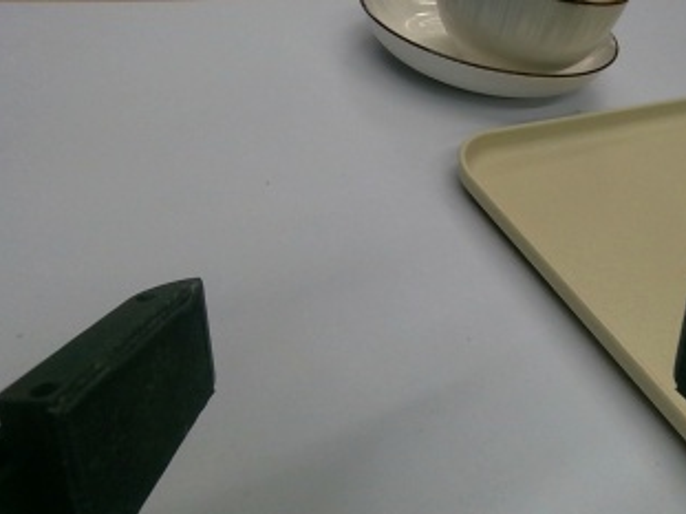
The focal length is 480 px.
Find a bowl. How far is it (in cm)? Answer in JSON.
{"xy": [528, 31], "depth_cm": 25.5}
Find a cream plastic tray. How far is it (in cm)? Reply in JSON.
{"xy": [640, 197], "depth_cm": 25.1}
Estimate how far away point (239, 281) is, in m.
0.177
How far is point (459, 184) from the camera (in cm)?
23.9
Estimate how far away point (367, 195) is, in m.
0.222
